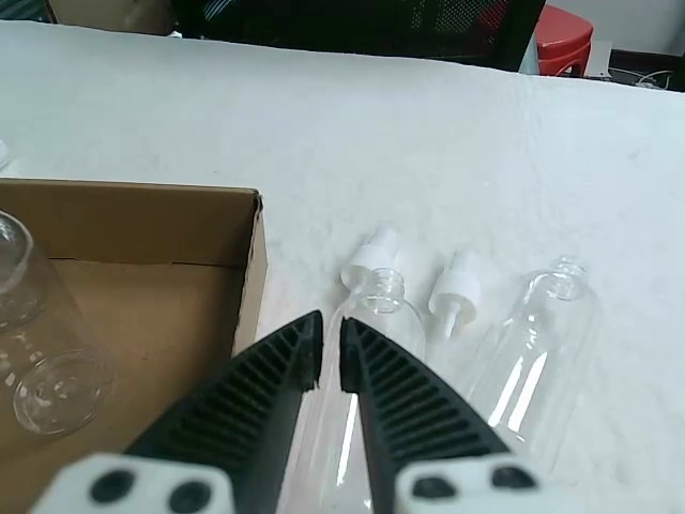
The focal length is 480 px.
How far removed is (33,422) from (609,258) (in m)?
0.329

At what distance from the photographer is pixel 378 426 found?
93 mm

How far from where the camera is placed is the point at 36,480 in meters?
0.203

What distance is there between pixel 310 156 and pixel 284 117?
0.059m

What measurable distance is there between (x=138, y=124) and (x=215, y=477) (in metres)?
0.372

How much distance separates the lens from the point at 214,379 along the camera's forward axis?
106 millimetres

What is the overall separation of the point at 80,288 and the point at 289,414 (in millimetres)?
207

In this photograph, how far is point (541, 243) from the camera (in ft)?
1.029

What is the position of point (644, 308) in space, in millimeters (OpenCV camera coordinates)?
(171, 30, 282)

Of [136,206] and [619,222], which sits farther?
[619,222]

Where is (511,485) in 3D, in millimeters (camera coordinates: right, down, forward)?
(25, 36, 76)

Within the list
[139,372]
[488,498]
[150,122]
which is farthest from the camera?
[150,122]

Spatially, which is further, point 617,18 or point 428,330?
point 617,18

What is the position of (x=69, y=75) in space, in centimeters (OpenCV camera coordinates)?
(-25.2, -16.3, 43.2)

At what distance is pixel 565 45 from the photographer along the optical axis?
119.7 cm

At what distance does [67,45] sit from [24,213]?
0.307m

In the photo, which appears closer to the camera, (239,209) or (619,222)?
(239,209)

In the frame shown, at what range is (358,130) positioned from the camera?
393 mm

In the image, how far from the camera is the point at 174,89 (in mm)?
425

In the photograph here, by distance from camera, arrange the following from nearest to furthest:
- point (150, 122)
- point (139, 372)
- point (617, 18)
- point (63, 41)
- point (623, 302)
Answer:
point (139, 372), point (623, 302), point (150, 122), point (63, 41), point (617, 18)

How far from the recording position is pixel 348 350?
4.89 inches

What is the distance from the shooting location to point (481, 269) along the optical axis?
0.970ft

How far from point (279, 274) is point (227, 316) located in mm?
41
